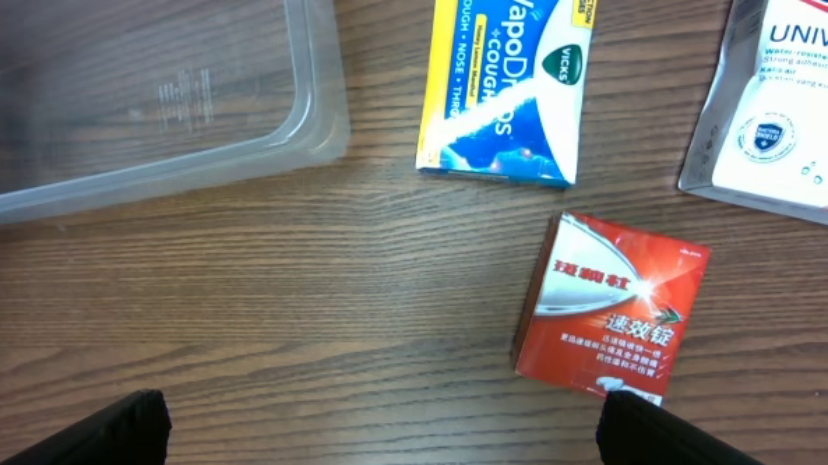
Is the white Hansaplast box seen at column 758, row 152 positioned to the left or right of the gripper in this frame?
Looks like right.
How far is it from the fingertips to the container seen at column 155, row 98?
Around 29.5 centimeters, I'd say.
If the hand keeps moving straight where it points, how far until the fingertips are level with the white Hansaplast box seen at column 758, row 152?
That'd be 12.8 centimeters.
From the wrist camera's point of view, how high or low is the white Hansaplast box seen at column 758, row 152 relative to the gripper's aim?
It's 2.8 centimeters up.
